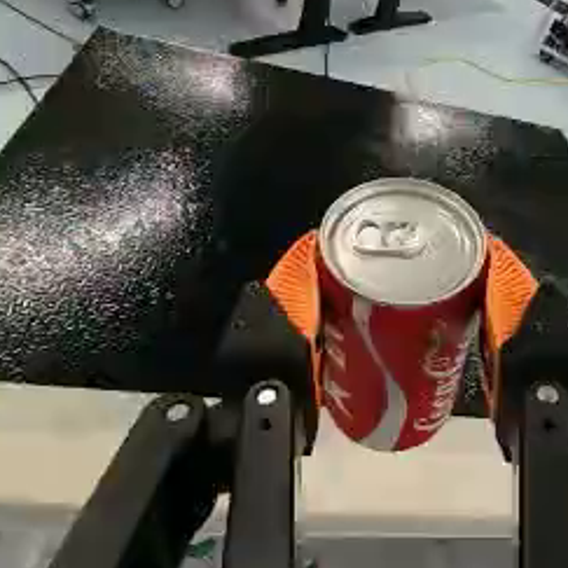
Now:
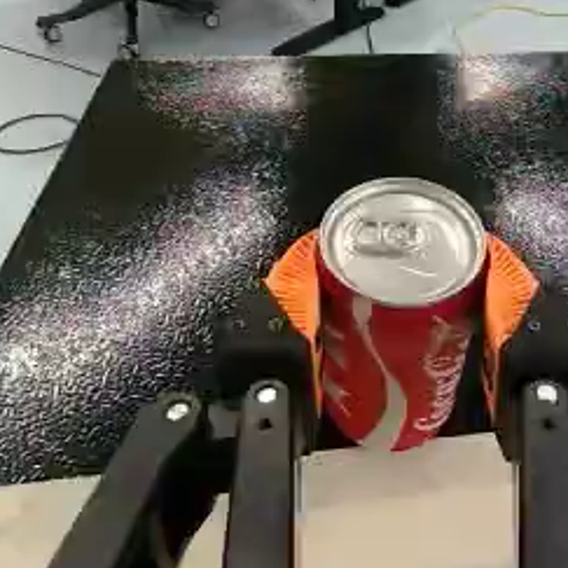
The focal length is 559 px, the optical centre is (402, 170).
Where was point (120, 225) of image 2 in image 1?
[85, 178]
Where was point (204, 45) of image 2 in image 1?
[164, 23]
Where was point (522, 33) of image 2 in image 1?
[469, 89]
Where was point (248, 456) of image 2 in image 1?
on the gripper
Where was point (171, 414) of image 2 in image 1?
on the gripper
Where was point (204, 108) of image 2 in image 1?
[179, 92]
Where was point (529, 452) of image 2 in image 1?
on the gripper
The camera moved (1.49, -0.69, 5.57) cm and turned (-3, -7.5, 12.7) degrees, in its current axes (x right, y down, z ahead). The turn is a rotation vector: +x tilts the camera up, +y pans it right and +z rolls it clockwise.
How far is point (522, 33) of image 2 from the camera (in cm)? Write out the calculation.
Match in image 1: (469, 89)
Lens distortion: small
Without the rotation = (469, 89) rotated by (3, 7.5, -12.7) degrees = (522, 35)
Parallax in y = 35 - 33 = 2 px, too small to triangulate
Estimated depth ~ 240.5 cm
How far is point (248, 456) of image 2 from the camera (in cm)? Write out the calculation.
Match in image 1: it moves with the camera, so can't triangulate
Estimated depth ~ 11.3 cm
